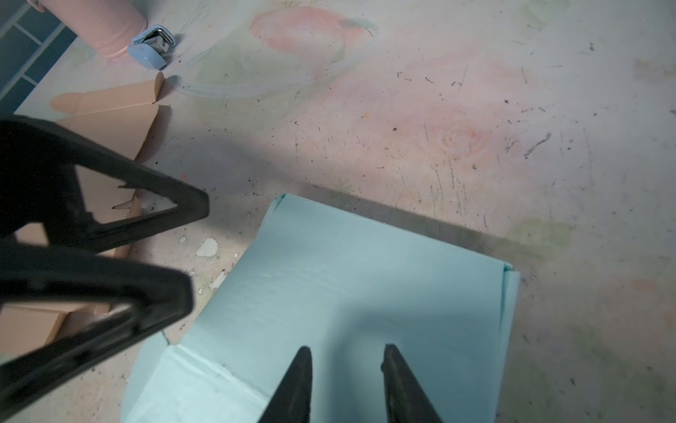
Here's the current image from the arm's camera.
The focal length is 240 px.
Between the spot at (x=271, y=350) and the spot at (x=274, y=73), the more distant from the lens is the spot at (x=274, y=73).
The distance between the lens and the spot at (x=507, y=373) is fourteen centimetres.
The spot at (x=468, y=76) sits twenty-two centimetres from the camera.
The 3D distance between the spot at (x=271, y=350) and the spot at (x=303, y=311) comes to two centimetres.
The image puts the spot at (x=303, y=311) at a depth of twelve centimetres.
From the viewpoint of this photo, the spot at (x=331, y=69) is twenty-six centimetres away.
